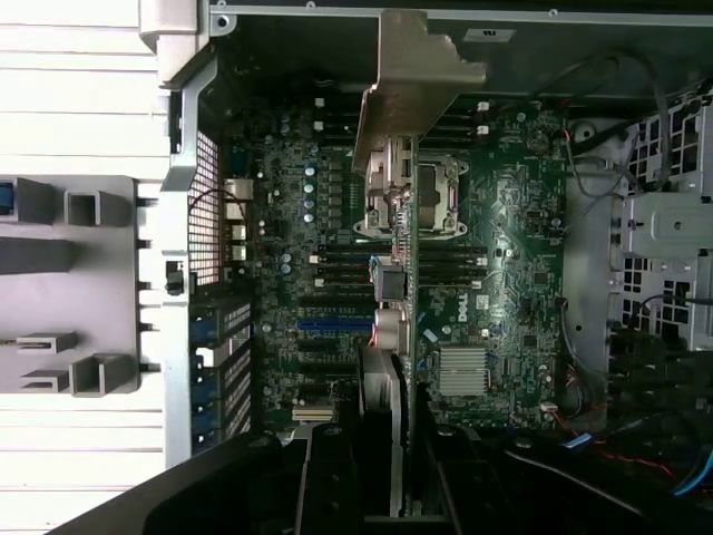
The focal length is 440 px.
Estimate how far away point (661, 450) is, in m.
0.338
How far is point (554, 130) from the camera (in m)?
0.398
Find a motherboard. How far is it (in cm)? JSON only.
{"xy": [303, 247], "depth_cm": 39.9}
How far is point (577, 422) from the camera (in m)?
0.408
